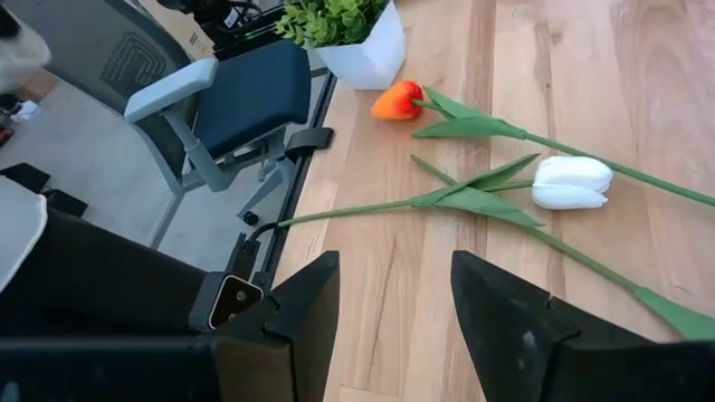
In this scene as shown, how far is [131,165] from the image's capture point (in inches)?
98.39

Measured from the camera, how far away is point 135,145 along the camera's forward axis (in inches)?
103.94

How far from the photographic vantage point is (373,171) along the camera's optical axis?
1.107 feet

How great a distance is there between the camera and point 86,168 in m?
2.857

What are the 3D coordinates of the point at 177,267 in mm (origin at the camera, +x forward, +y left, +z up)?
(770, 390, -137)

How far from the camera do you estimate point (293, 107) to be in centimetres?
102.5

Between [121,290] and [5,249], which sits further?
[121,290]

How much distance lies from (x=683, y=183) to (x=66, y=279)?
2.537 ft

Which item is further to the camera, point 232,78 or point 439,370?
point 232,78

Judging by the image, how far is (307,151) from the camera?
0.393 meters

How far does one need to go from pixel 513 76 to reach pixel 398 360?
257 millimetres

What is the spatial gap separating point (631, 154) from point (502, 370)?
23.4 centimetres

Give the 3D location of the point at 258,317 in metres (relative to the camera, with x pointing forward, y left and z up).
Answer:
(0.065, 0.018, -0.021)

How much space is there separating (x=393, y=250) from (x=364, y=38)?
0.654 feet

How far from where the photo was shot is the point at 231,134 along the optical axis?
3.475ft

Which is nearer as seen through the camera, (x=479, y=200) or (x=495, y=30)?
(x=479, y=200)

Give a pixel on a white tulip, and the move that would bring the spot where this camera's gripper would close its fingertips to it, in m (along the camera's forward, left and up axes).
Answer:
(572, 182), offset (0.116, -0.124, 0.032)

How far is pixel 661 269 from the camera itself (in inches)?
7.92
